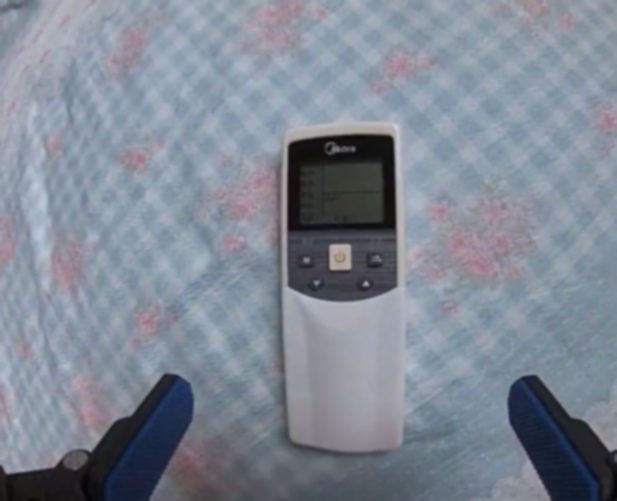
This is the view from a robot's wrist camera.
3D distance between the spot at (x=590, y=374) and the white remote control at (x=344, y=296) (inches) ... 5.4
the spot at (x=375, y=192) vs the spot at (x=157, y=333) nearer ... spot at (x=375, y=192)
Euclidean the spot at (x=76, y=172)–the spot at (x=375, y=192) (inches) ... 8.3
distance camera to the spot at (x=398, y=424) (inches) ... 6.1
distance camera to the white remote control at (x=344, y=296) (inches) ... 6.4
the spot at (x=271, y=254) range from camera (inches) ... 7.4
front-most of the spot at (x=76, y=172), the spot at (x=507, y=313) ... spot at (x=507, y=313)
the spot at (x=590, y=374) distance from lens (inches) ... 5.7
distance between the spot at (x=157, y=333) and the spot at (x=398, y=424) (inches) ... 5.6
